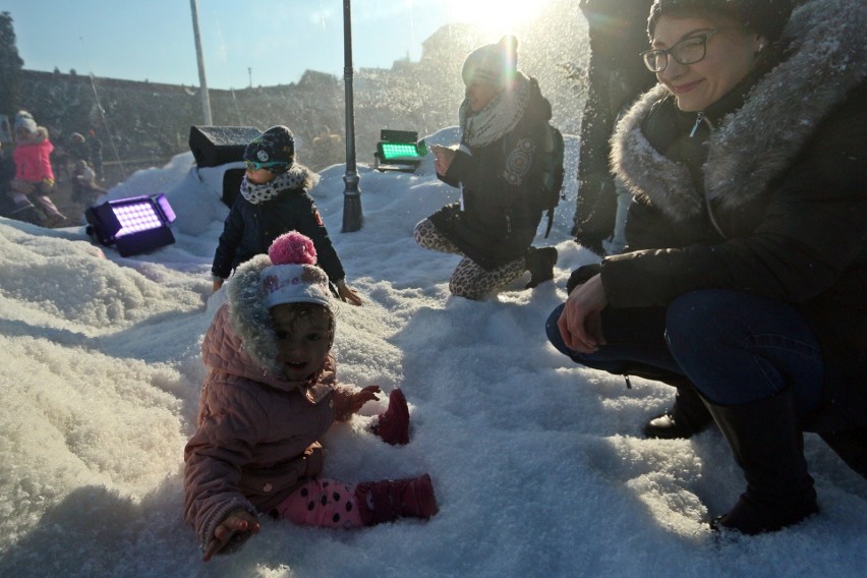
[request] Is the spot at column 852, row 233 nearer to the point the photo was taken from than the pink snow boot near column 395, row 500?
[reply] Yep
[request] does the camera sit more than 0.5 m from the eyeglasses near column 680, row 52
[reply] Yep
[request] From this vantage point, how far off is the spot at column 714, row 348? Round it.
[reply] Approximately 1.04 m
[request] Is the spot at column 805, row 111 less than 0.6 m out from the lens?
[reply] Nope
[request] Range to the spot at column 773, row 395? Round it.
[reply] Approximately 1.02 m
